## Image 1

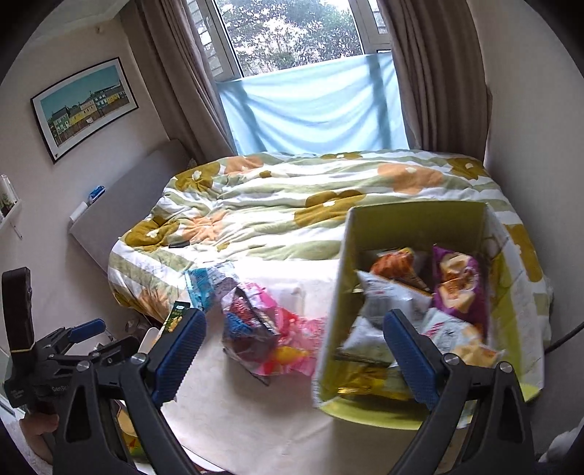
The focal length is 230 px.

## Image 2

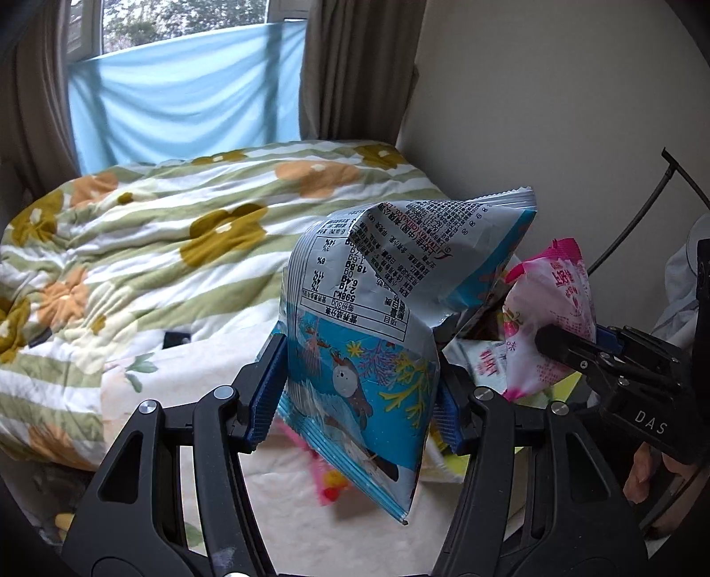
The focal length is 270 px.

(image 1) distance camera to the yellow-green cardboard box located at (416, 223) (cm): 33.3
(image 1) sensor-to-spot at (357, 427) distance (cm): 22.1
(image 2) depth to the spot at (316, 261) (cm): 10.2
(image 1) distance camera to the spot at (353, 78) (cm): 105.2
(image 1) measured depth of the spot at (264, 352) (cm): 29.8
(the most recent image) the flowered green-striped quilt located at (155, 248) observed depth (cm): 65.7
